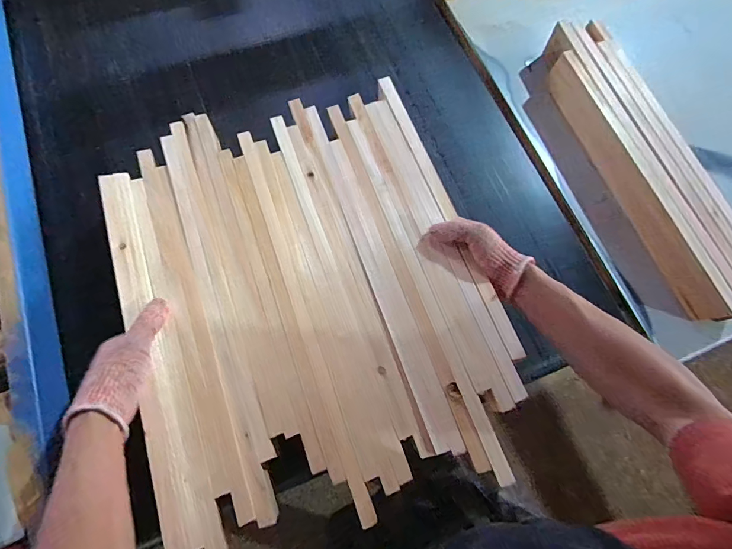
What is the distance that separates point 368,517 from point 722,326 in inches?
22.54

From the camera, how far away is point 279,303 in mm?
512

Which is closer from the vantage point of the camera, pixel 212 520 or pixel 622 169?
pixel 212 520

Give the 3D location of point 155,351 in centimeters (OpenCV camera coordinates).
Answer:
(-25.5, 9.3, 46.6)

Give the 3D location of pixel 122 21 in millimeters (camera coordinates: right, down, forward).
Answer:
(-468, -487, 740)

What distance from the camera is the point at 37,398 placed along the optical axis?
468 mm

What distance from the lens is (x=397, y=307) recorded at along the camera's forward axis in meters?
0.510

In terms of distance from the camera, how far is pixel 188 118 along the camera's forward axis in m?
0.589

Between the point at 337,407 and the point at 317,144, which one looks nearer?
the point at 337,407

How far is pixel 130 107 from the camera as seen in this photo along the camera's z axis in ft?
2.233

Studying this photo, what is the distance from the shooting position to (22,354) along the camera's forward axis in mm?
480

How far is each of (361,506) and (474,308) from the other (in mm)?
274

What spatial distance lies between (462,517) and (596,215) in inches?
21.70

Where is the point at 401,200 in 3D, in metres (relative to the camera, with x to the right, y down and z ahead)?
(0.052, -0.107, 0.554)

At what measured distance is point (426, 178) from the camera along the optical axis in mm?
560

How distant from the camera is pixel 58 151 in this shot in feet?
2.089

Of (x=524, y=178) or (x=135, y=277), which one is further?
(x=524, y=178)

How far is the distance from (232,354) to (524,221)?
1.666ft

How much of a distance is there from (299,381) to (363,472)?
0.432ft

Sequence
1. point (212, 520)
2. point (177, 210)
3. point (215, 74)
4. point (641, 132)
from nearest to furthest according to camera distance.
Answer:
point (212, 520) → point (177, 210) → point (641, 132) → point (215, 74)

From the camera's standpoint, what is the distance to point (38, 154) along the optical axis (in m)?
0.629

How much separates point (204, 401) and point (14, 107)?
0.600 meters

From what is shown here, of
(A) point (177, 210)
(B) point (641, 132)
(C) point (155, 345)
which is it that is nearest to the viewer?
(C) point (155, 345)
